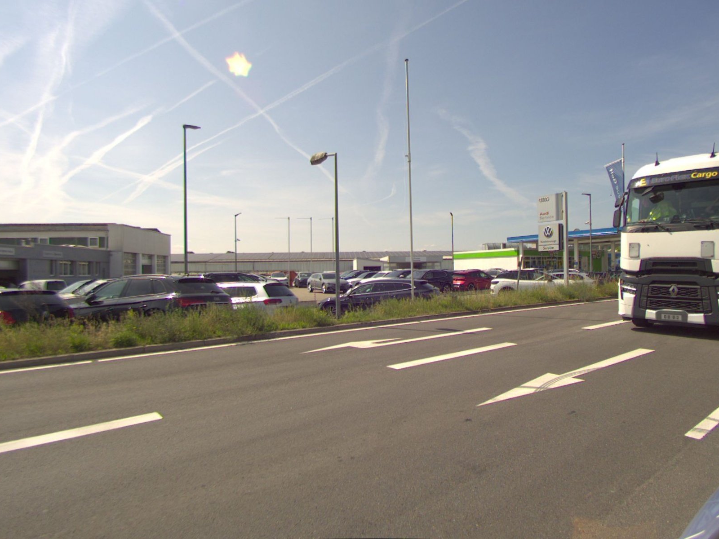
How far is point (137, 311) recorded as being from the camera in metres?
8.32

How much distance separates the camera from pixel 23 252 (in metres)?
35.5

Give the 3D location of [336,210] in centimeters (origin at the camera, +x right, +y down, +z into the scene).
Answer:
(-55, -140, 1105)

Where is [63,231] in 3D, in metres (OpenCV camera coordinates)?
(-31.33, -3.91, 48.58)

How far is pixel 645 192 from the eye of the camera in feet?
31.1

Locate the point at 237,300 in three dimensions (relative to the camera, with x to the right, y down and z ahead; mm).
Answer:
(-2744, 674, 10198)

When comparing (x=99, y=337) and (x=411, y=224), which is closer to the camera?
(x=99, y=337)

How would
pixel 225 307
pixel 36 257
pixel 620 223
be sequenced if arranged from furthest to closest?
1. pixel 36 257
2. pixel 620 223
3. pixel 225 307

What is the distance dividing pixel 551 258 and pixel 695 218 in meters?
56.2

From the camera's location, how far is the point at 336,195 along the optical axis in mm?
11076

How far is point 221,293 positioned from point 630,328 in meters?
9.39

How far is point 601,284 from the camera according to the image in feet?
65.2

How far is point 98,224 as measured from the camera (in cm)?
5017

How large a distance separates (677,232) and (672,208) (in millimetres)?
1339

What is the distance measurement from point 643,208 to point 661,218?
0.56 metres

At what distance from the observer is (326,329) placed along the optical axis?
394 inches

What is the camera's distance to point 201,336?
8.50m

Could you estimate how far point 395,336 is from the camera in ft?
30.0

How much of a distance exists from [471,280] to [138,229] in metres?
40.7

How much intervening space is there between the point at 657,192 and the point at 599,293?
8.85 metres

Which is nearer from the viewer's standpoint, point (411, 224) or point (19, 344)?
point (19, 344)

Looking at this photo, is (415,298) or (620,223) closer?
(620,223)

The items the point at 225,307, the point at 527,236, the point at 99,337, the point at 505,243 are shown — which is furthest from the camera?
the point at 505,243
